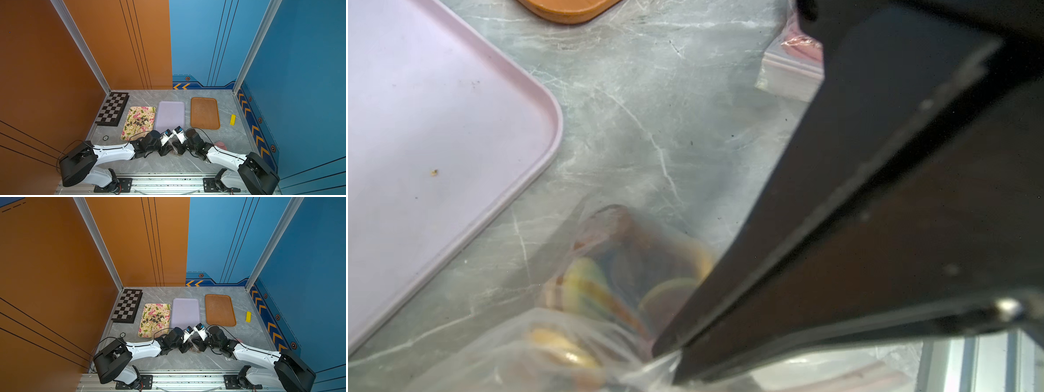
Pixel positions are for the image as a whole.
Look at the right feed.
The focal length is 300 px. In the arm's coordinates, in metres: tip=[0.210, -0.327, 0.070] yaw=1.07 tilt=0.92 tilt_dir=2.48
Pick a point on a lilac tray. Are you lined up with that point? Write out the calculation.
Lilac tray: at (377, 135)
Spot straight below the gripper: (654, 379)
Error right in the image: about -0.140 m
Error up in the image: about 0.108 m
Image right, in the arm's axes = (cos(yaw), sin(yaw)) = (cos(1.07), sin(1.07)) = (0.480, 0.877)
Image up, in the arm's axes = (-sin(yaw), cos(yaw)) = (-0.877, 0.480)
Move = error right * image right + error up * image up = -0.140 * (0.480, 0.877) + 0.108 * (-0.877, 0.480) = (-0.162, -0.071) m
New position = tip + move = (0.210, -0.327) + (-0.162, -0.071) = (0.048, -0.398) m
Length of the move = sqrt((-0.162)^2 + (-0.071)^2) = 0.177 m
Lined up (within 0.02 m)? 0.177 >= 0.02, so no
